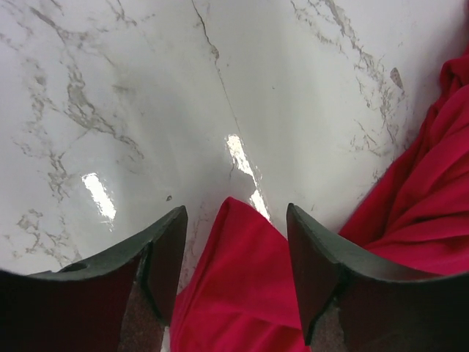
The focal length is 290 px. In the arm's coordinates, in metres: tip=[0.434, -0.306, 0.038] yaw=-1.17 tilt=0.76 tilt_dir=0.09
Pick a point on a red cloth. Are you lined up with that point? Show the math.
Red cloth: at (237, 306)
Going straight down, the gripper lands at: (225, 202)
Error right in the image: about 0.005 m
Error up in the image: about -0.065 m
Image right, in the arm's axes = (cos(yaw), sin(yaw)) = (cos(-1.17), sin(-1.17)) = (0.390, -0.921)
Image up, in the arm's axes = (-sin(yaw), cos(yaw)) = (0.921, 0.390)
Move = error right * image right + error up * image up = 0.005 * (0.390, -0.921) + (-0.065) * (0.921, 0.390) = (-0.058, -0.030) m
Goal = tip + move = (0.434, -0.306) + (-0.058, -0.030) = (0.376, -0.336) m
Length of the move = sqrt((-0.058)^2 + (-0.030)^2) = 0.065 m
Lined up (within 0.02 m)? 0.065 >= 0.02, so no
